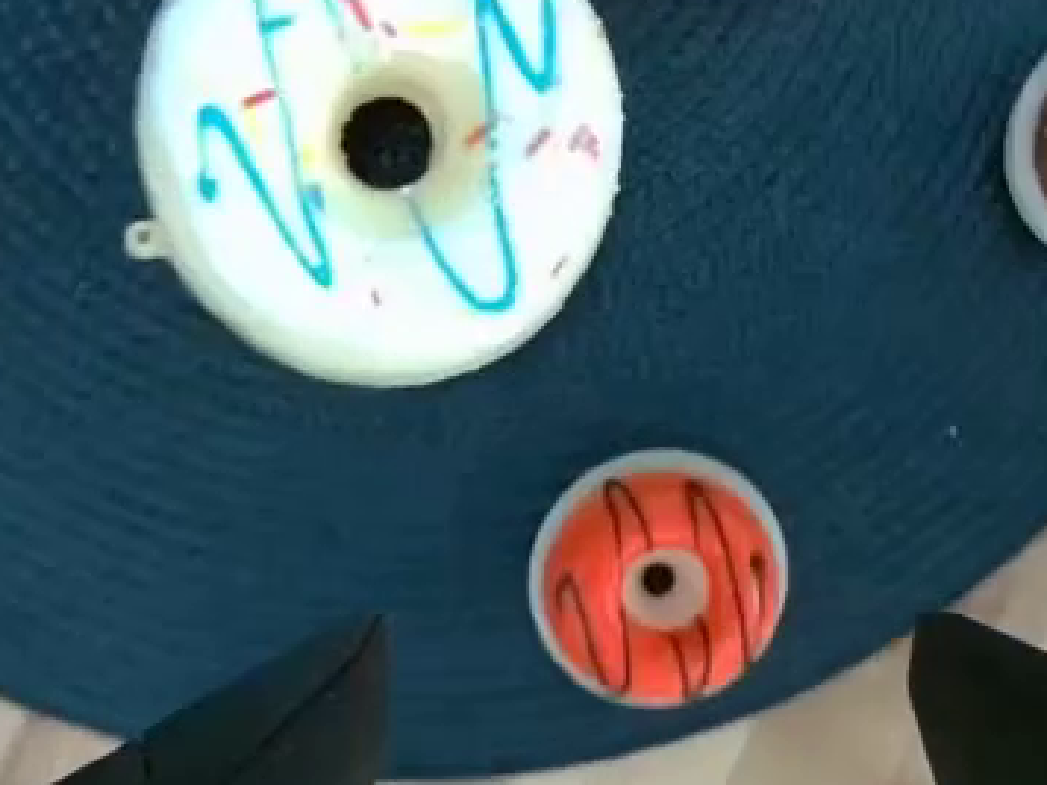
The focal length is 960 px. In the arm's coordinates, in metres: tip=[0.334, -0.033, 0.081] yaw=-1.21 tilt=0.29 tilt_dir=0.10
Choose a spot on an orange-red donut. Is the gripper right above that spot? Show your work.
Orange-red donut: pixel (657, 580)
Spot straight below the gripper: (605, 572)
Gap right in the image ≈ 0.010 m
Gap up in the image ≈ -0.002 m
Image right, in the arm's axes = (cos(yaw), sin(yaw)) = (cos(-1.21), sin(-1.21)) = (0.353, -0.936)
Image up, in the arm's axes = (-sin(yaw), cos(yaw)) = (0.936, 0.353)
Move = gap right × image right + gap up × image up = 0.010 × (0.353, -0.936) + (-0.002) × (0.936, 0.353) = (0.002, -0.010) m
Target = tip + move = (0.334, -0.033) + (0.002, -0.010) = (0.336, -0.043) m
Length of the move = √(0.002² + (-0.010)²) = 0.010 m
Lined up (within 0.02 m)? 0.010 < 0.02, so yes
